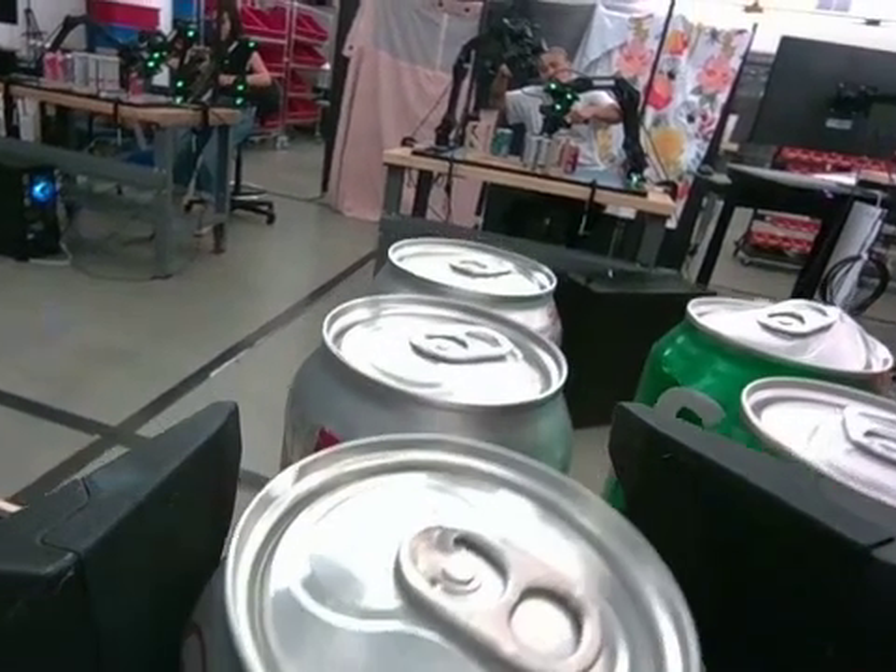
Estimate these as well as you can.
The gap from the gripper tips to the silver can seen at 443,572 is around 4.1 centimetres.
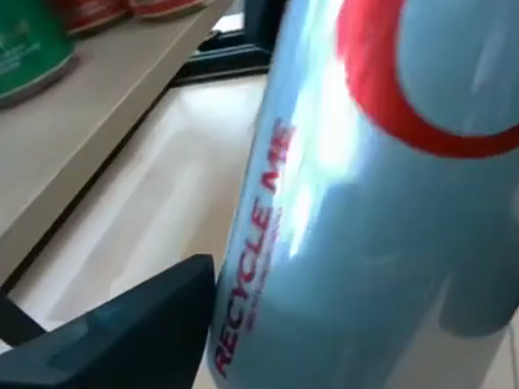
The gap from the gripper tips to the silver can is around 4.4 centimetres.
